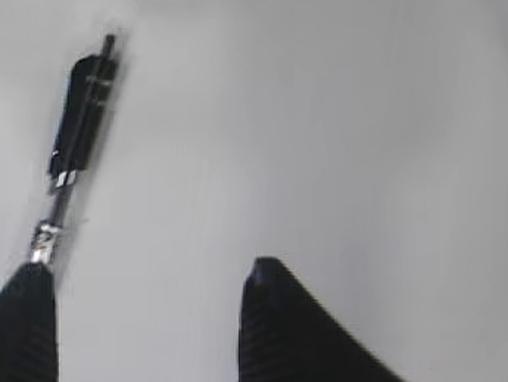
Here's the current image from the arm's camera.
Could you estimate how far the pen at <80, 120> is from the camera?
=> Roughly 26.2 cm.
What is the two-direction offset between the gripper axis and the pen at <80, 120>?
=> 2.0 cm to the left; 3.2 cm down.
